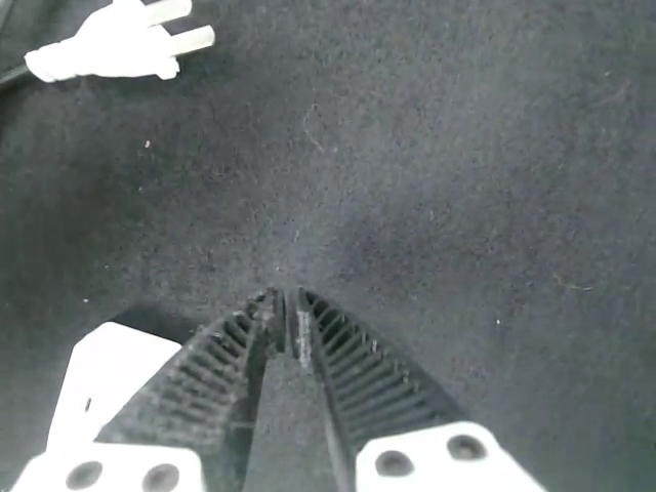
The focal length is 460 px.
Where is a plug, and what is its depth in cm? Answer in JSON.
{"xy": [121, 41], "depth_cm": 12.4}
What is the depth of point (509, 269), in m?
0.153
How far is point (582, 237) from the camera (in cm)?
15.1
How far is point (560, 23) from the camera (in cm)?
14.0
